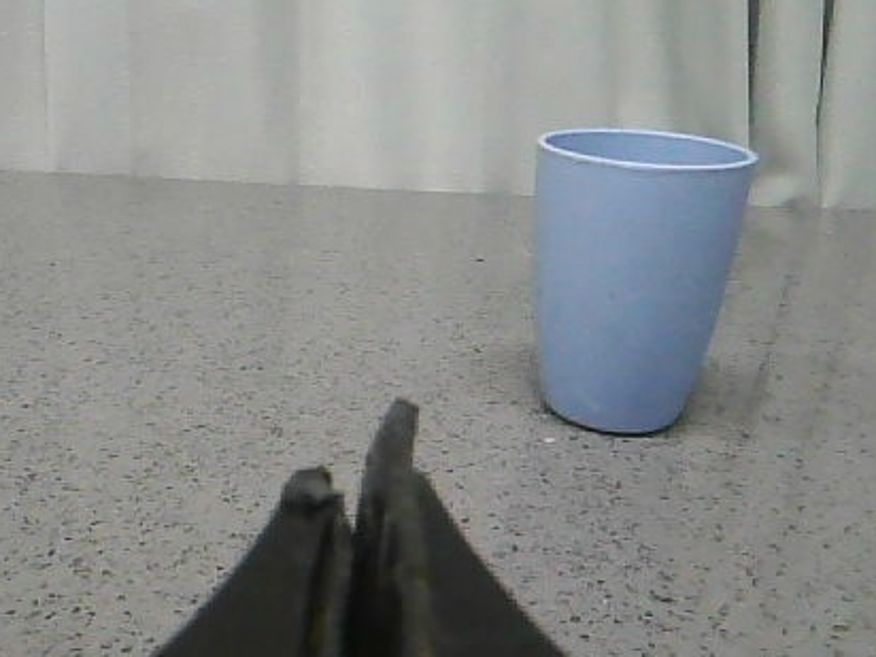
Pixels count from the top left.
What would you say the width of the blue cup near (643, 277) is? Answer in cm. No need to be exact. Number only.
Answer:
7
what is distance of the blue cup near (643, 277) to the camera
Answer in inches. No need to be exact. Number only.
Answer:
14
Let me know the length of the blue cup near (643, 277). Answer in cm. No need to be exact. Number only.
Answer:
12
